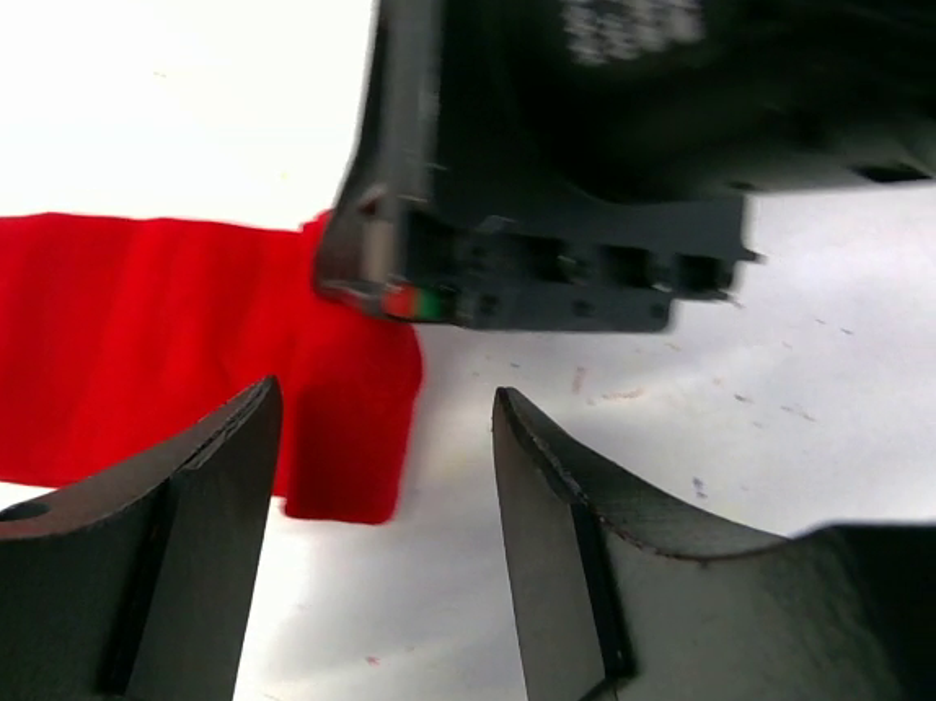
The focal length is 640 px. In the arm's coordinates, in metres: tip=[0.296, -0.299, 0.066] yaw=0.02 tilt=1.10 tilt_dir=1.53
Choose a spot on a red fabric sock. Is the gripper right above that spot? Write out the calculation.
Red fabric sock: pixel (61, 343)
Going straight down, the gripper lands at: (377, 412)
Offset right in the picture ≈ -0.096 m
Offset up in the picture ≈ 0.019 m
Picture right, in the arm's axes = (cos(yaw), sin(yaw)) = (cos(0.02), sin(0.02)) = (1.000, 0.020)
Picture up, in the arm's axes = (-sin(yaw), cos(yaw)) = (-0.020, 1.000)
Move = offset right × picture right + offset up × picture up = -0.096 × (1.000, 0.020) + 0.019 × (-0.020, 1.000) = (-0.096, 0.017) m
Target = tip + move = (0.296, -0.299) + (-0.096, 0.017) = (0.200, -0.282) m
Distance to move = √((-0.096)² + 0.017²) = 0.097 m
Lined up (within 0.02 m)? 0.097 ≥ 0.02, so no
